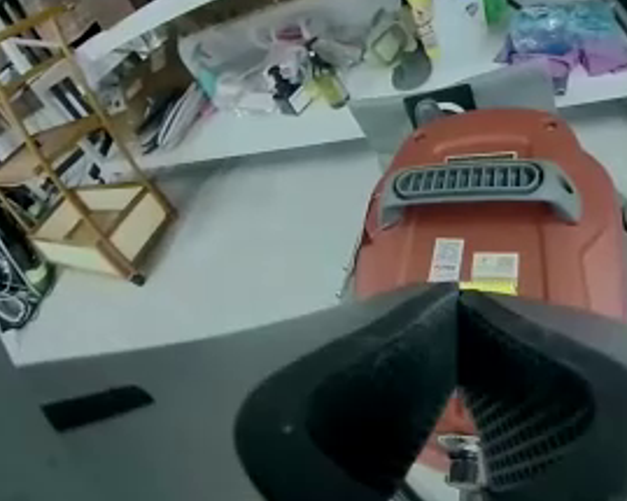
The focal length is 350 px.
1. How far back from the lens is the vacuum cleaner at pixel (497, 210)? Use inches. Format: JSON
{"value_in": 9.2}
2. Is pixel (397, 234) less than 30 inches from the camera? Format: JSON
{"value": true}
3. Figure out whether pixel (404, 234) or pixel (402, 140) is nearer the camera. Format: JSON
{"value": "pixel (404, 234)"}
